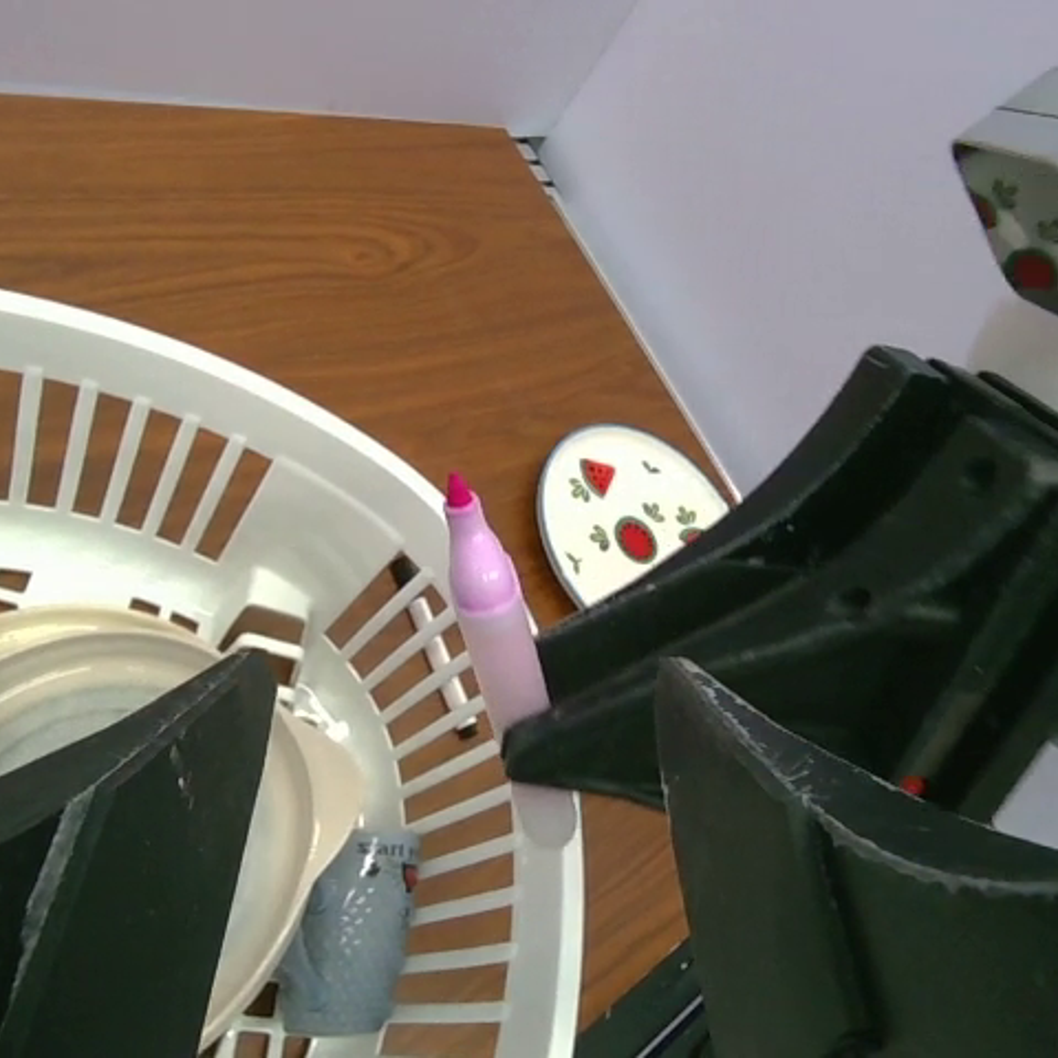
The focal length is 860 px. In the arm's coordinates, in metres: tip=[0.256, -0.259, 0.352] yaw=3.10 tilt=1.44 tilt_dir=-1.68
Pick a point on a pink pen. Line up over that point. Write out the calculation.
Pink pen: pixel (490, 611)
Going straight down, the gripper lands at: (138, 936)
Error right in the picture ~ 0.014 m
Error up in the picture ~ 0.024 m
Picture right, in the arm's axes = (cos(yaw), sin(yaw)) = (cos(3.10), sin(3.10)) = (-0.999, 0.042)
Picture up, in the arm's axes = (-sin(yaw), cos(yaw)) = (-0.042, -0.999)
Move = error right * picture right + error up * picture up = 0.014 * (-0.999, 0.042) + 0.024 * (-0.042, -0.999) = (-0.015, -0.023) m
Goal = tip + move = (0.256, -0.259) + (-0.015, -0.023) = (0.241, -0.282) m
Length of the move = sqrt((-0.015)**2 + (-0.023)**2) = 0.027 m
Lined up to begin with (within 0.02 m)? 0.027 >= 0.02, so no
